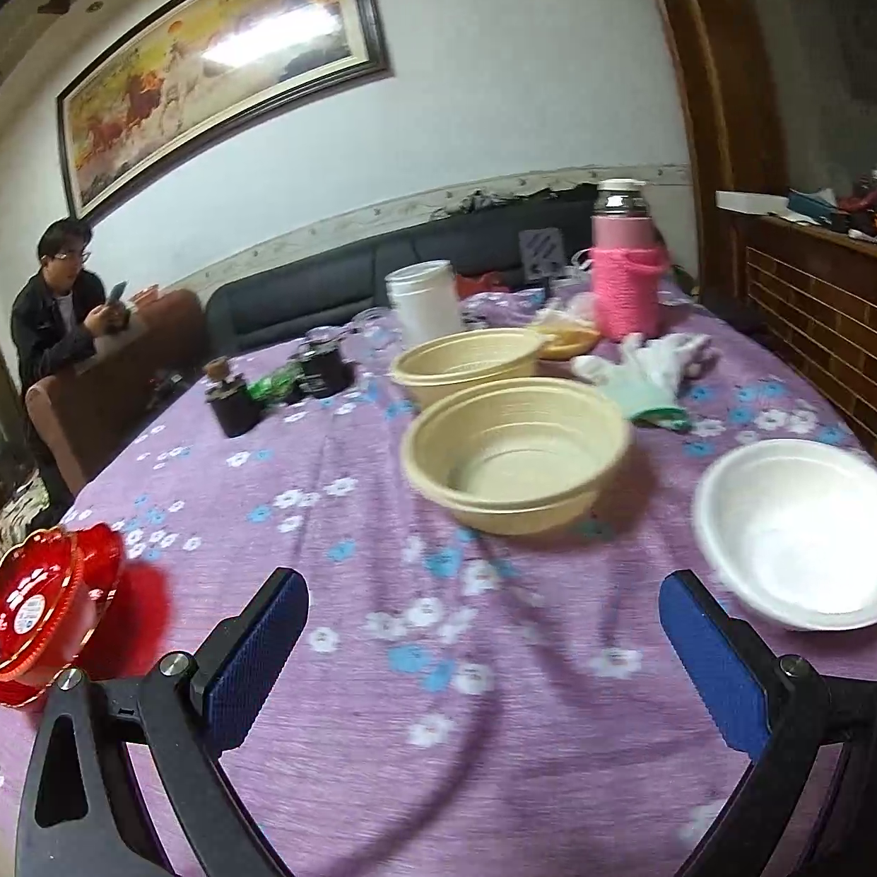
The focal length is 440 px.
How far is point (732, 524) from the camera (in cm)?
21.4
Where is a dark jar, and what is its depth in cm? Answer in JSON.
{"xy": [324, 369], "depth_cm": 49.6}
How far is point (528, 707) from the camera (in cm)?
17.3
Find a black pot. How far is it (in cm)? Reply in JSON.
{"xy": [232, 401], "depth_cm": 45.7}
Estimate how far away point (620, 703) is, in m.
0.164
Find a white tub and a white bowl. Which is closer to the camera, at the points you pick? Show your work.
White tub: pixel (422, 305), depth: about 52.3 cm
White bowl: pixel (808, 531), depth: about 20.7 cm
Compare the depths: 20.7 < 52.3
Closer to the camera: white bowl
